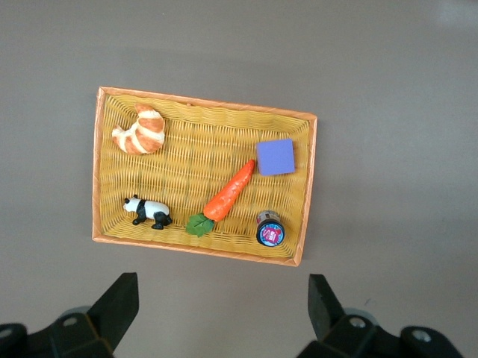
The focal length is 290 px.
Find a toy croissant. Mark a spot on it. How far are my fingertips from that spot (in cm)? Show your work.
Where the fingertips would meet: pixel (223, 291), depth ≈ 16.4 cm
Toy croissant: pixel (143, 138), depth ≈ 52.7 cm
Forward = object depth − fingertip depth = 52.7 − 16.4 = 36.3 cm
Right of the fingertips ≈ -16.8 cm
Down from the fingertips ≈ -14.2 cm
Straight-line distance = √(forward² + right² + down²) = √(36.3² + (-16.8)² + (-14.2)²) = 42.4 cm
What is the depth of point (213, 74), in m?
0.566
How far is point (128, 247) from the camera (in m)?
0.601
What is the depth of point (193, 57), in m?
0.562
